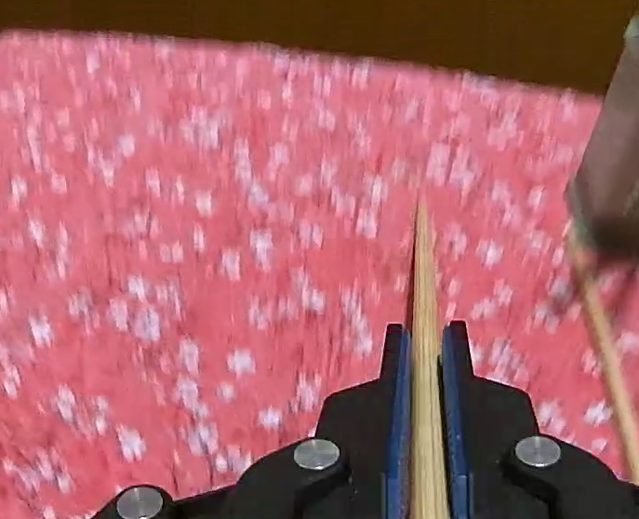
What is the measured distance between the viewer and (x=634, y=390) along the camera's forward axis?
22.0 cm

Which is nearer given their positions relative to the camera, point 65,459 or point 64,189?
point 65,459

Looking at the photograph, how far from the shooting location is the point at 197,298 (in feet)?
0.821

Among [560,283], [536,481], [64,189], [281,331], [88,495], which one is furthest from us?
[64,189]

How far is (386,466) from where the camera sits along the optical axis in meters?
0.084

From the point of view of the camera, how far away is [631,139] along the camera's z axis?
229mm

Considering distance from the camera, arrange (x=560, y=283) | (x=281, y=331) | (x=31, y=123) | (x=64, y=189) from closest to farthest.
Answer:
(x=281, y=331), (x=560, y=283), (x=64, y=189), (x=31, y=123)

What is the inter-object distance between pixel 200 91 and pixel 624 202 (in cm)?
26.3

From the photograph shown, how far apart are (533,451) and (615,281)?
218 millimetres

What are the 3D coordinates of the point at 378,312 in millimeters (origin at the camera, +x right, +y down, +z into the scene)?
(25, 23, 249)

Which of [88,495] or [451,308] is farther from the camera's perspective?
[451,308]

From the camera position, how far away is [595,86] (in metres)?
1.392

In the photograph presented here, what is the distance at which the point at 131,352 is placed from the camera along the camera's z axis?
0.229 metres

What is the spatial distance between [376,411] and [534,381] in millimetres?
153

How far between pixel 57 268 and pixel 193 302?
0.073 meters

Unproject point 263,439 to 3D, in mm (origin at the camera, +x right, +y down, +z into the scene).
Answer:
(-22, 67, 207)

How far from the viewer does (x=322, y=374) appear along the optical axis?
227mm

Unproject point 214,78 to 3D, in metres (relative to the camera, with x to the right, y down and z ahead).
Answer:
(-0.073, -0.118, 0.368)

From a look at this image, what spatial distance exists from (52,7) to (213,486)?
1.593 m

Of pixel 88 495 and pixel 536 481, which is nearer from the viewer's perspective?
pixel 536 481

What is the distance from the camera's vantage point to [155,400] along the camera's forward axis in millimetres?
216

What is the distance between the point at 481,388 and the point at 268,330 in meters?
0.150

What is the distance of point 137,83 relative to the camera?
36.1 centimetres
